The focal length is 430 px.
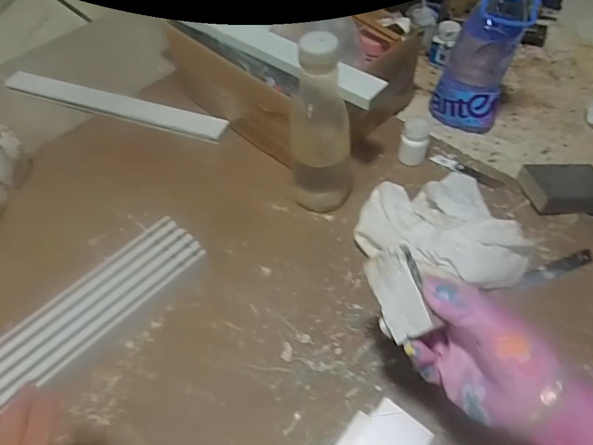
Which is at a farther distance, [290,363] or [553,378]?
[290,363]

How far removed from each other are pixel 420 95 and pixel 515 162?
0.20m

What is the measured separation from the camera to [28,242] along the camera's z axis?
1.859 feet

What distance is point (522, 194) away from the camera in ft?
1.88

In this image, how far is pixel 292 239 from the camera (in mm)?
552

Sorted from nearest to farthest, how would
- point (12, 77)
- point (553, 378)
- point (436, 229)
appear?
point (553, 378)
point (436, 229)
point (12, 77)

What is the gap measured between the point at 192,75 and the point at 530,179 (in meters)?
0.52

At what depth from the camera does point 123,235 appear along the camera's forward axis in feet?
1.90

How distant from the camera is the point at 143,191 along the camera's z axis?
61.7 centimetres

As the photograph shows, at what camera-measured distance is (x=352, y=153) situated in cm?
63.5

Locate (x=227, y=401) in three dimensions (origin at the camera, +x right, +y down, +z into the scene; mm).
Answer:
(-70, 182, 434)

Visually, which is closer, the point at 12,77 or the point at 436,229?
the point at 436,229

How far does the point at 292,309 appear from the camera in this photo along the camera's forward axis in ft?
1.62

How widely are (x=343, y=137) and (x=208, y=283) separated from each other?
0.24m

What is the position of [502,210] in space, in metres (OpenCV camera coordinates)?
(0.273, -0.017, 0.568)

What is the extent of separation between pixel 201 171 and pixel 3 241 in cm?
27.7

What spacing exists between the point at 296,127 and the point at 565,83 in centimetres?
55.5

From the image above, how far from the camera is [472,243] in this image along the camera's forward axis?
0.49m

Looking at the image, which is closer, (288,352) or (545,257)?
(288,352)

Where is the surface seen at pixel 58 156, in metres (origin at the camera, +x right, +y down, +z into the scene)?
(-0.365, -0.101, 0.656)

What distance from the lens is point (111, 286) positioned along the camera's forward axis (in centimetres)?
47.8

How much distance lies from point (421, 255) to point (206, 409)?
0.941 feet

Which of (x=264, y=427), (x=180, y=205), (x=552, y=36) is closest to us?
(x=264, y=427)
